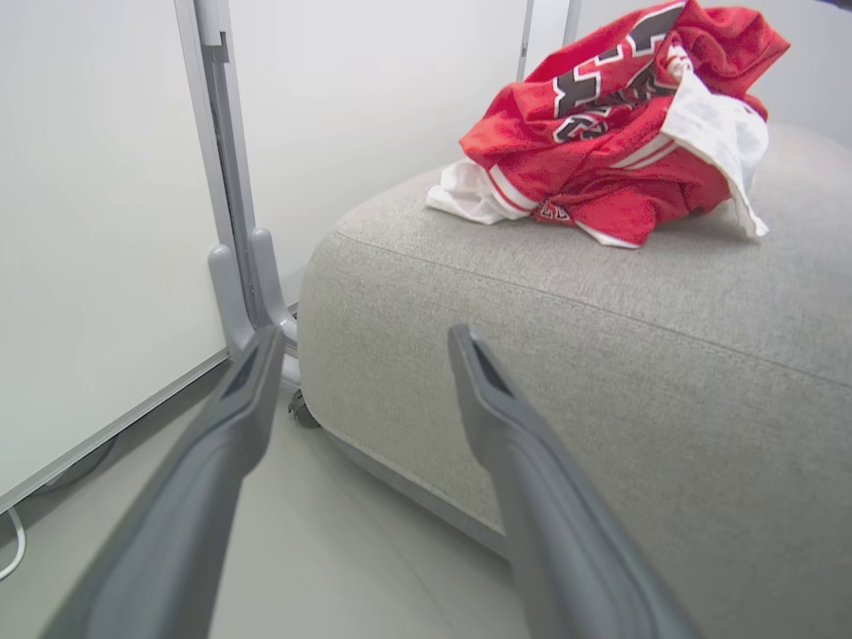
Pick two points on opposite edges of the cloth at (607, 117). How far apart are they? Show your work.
True size ≈ 18.9 cm
Edges: (491, 104), (766, 135)
Size in the image = √((766 − 491)² + (135 − 104)²) = 277 px
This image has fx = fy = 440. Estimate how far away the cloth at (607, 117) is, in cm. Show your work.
Distance = focal length × true size / size in the image = 440 × 18.9 / 277 = 30.0 cm
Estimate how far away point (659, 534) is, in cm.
27.9
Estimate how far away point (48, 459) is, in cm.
48.9
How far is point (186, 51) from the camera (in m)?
0.500
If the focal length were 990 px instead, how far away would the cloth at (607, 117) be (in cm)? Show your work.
Distance = focal length × true size / size in the image = 990 × 18.9 / 277 = 67.5 cm
